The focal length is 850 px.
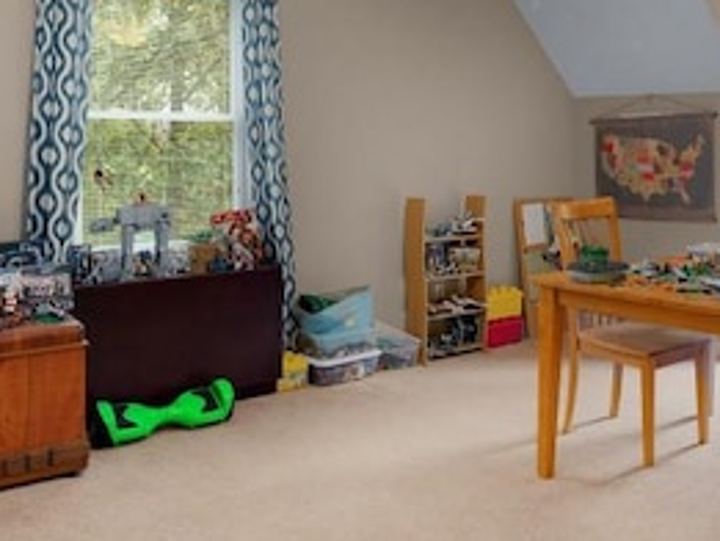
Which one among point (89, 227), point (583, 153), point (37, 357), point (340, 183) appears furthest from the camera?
point (583, 153)

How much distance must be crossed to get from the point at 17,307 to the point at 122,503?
89cm

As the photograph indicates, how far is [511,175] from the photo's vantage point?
553 cm

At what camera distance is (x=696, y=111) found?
5024 millimetres

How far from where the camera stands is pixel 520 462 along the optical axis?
3404mm

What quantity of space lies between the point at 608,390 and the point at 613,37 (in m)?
2.26

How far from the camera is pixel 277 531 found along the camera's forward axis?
2891mm

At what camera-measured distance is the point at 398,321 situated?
5063 millimetres

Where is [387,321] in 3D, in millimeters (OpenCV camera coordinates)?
(173, 279, 5024)

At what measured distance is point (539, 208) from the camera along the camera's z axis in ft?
18.2

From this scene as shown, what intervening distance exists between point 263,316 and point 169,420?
684 millimetres

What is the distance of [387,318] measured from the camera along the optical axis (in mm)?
5025

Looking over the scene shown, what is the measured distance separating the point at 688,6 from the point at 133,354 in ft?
11.4

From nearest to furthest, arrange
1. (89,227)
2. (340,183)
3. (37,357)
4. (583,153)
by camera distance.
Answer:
(37,357), (89,227), (340,183), (583,153)

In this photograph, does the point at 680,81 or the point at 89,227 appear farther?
the point at 680,81

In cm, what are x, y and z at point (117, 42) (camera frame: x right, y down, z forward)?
(-117, -111, 407)

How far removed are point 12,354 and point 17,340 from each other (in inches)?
2.1

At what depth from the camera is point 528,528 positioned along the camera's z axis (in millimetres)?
2842

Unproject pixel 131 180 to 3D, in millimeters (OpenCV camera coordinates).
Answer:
(-1109, -454, 4190)

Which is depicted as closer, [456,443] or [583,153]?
[456,443]

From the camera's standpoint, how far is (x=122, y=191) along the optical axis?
4.17 metres

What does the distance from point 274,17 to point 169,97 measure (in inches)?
26.7

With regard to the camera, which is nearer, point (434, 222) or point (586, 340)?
point (586, 340)
